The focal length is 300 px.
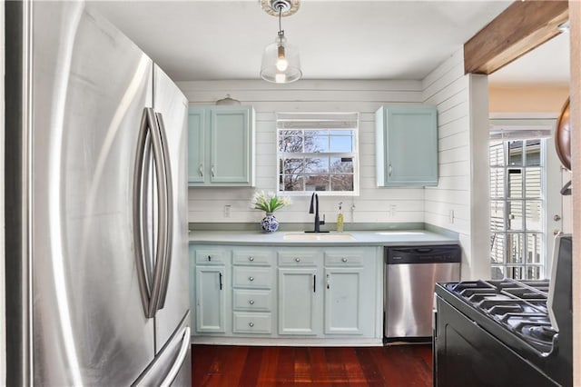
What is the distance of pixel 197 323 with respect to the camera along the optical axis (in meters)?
2.49

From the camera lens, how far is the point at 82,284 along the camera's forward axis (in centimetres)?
72

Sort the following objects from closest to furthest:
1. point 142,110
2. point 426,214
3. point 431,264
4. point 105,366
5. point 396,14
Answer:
1. point 105,366
2. point 142,110
3. point 396,14
4. point 431,264
5. point 426,214

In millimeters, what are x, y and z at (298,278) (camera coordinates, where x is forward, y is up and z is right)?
(2484, -706, 64)

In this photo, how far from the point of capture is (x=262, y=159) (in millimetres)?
3195

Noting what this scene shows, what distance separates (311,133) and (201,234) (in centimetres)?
156

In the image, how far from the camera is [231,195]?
316 cm

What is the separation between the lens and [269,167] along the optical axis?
10.5 feet

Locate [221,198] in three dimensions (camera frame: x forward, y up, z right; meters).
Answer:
(3.16, -0.05, -0.74)

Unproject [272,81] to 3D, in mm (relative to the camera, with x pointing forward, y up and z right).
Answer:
(1898, 712, -112)

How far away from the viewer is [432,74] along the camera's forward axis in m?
2.95

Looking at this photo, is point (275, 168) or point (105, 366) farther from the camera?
point (275, 168)

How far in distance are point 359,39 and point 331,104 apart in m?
0.92

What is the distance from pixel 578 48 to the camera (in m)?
0.36

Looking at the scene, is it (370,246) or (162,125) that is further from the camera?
(370,246)

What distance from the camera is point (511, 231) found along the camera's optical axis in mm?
3412

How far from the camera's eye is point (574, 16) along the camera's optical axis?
37cm

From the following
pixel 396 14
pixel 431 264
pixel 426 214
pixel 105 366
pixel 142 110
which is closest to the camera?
pixel 105 366

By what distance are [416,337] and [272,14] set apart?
2685mm

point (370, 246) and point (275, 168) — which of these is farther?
point (275, 168)

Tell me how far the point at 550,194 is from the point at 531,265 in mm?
820

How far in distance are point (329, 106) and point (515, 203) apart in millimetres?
2397

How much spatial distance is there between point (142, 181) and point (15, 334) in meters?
0.52
